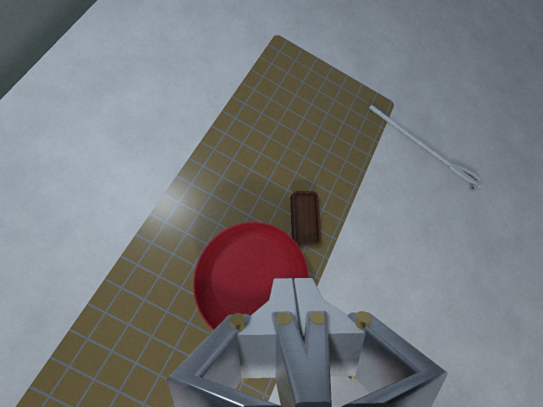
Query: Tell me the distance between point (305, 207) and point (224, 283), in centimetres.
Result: 13.9
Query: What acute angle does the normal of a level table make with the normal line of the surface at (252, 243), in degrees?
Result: 0
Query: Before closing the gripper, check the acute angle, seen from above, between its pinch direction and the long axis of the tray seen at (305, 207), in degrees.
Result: 90
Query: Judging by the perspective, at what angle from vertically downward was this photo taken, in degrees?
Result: 16
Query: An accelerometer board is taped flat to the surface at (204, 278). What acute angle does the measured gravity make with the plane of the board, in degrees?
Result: 37
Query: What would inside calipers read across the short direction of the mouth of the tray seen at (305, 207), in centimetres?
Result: 3.0
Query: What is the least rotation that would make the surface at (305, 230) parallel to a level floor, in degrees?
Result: 0
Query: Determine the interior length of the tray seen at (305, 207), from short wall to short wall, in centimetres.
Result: 6.5
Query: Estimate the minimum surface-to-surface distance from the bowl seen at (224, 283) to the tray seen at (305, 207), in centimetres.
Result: 1.3
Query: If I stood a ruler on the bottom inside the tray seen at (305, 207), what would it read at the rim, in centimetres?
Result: 0.8
